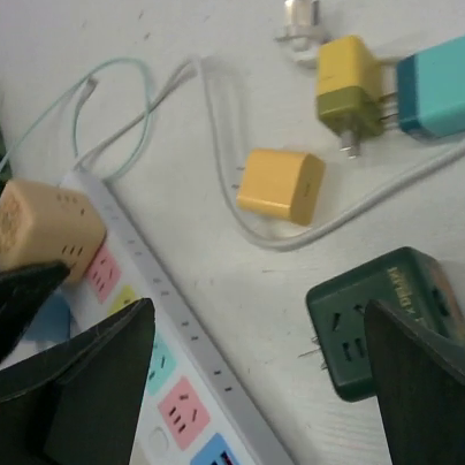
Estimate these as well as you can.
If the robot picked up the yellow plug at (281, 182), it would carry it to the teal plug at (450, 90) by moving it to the right in the frame.
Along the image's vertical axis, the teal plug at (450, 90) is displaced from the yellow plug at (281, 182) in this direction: up.
